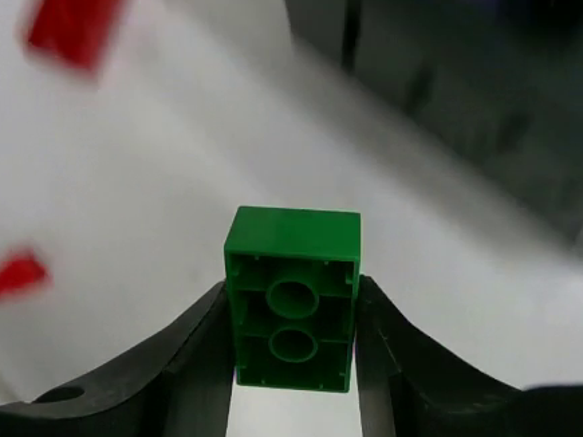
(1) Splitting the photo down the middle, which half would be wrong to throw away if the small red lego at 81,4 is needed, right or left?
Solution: left
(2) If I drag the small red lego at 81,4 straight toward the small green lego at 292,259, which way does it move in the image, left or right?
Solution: right
